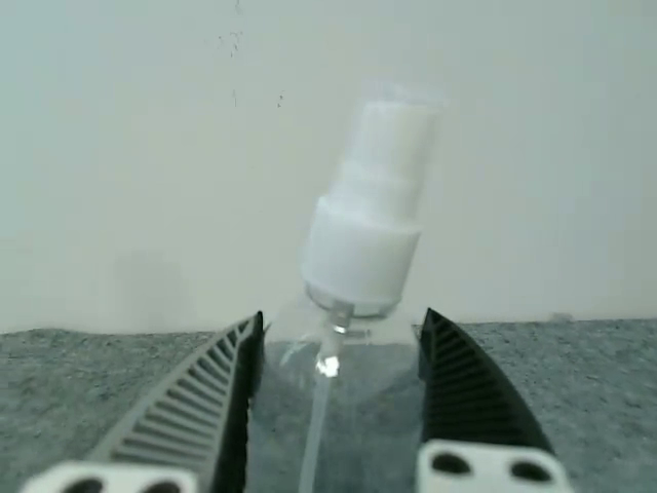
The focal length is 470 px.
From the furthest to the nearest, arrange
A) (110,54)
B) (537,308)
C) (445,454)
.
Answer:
(537,308) > (110,54) > (445,454)

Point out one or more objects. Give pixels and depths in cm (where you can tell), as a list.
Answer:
- clear bottle (353, 240)
- white wall (124, 154): 19.5 cm

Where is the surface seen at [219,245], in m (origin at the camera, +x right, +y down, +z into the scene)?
(-0.047, 0.002, 0.218)

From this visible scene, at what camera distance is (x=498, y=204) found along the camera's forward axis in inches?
8.50

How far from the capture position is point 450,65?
18.4 centimetres

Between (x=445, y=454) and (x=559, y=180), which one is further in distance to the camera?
(x=559, y=180)

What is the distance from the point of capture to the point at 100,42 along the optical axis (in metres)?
0.173

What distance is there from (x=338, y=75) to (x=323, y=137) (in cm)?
2.5

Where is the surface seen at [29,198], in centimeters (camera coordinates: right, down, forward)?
(-12.5, -1.9, 20.2)

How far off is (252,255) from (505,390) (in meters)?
0.150

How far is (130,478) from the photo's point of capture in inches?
2.73

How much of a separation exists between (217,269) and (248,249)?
0.063 feet

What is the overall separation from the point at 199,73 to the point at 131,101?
0.030m

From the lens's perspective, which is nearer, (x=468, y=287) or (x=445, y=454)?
(x=445, y=454)

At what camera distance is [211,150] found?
0.195m

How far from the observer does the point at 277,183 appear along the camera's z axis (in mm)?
204

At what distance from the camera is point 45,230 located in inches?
8.23

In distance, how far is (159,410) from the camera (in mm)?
85
